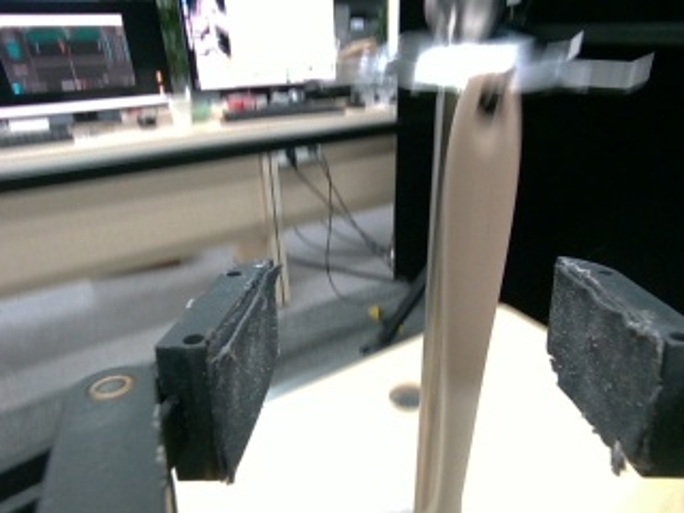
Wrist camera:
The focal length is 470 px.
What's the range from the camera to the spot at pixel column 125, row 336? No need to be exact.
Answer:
I'd say 193 cm.
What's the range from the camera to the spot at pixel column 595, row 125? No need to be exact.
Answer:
I'd say 114 cm.
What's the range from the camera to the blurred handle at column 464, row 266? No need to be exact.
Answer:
I'd say 17 cm.
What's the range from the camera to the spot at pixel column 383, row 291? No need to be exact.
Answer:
I'd say 217 cm.
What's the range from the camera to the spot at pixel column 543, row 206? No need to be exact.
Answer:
I'd say 133 cm.
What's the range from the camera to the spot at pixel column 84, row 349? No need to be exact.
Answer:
I'd say 186 cm.
